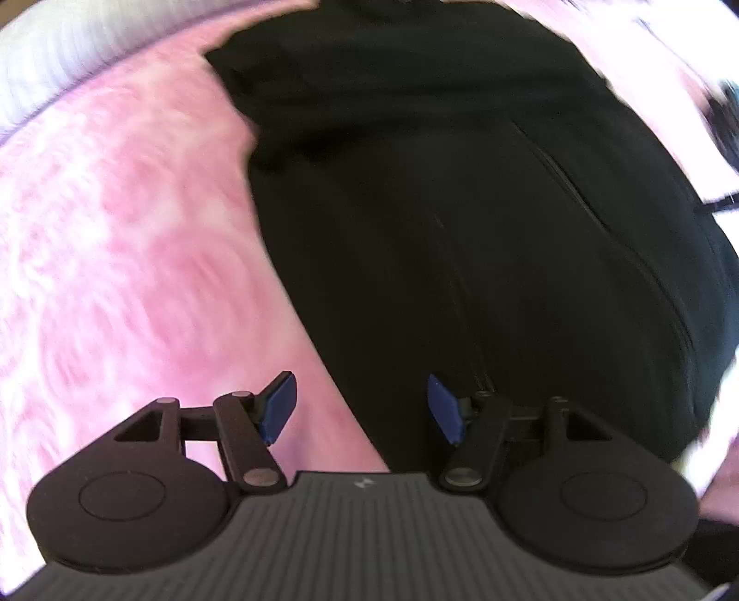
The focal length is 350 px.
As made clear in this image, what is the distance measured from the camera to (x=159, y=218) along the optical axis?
230 mm

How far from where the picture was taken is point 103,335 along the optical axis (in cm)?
20.0

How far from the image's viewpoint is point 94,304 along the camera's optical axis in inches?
8.18

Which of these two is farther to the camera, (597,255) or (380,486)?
(597,255)

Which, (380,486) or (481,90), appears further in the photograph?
(481,90)

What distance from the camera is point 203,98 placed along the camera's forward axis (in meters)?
0.28

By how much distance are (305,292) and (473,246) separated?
114mm

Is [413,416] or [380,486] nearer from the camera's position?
[380,486]

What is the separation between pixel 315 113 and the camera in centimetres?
25.2

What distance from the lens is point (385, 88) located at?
0.864 ft

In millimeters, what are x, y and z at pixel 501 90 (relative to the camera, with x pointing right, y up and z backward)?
(146, 217, -279)

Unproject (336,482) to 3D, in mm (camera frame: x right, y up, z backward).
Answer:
(-4, -34, -63)

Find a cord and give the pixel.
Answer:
(725, 124)

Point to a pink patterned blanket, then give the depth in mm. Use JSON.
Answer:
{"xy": [115, 254], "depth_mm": 222}

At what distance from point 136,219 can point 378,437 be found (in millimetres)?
237

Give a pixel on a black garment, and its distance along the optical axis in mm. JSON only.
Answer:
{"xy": [462, 208], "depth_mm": 231}

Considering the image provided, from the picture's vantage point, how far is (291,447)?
0.19 metres

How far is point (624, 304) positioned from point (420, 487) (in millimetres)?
248

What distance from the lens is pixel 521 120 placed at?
0.876ft

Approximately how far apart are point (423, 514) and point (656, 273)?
0.971 ft
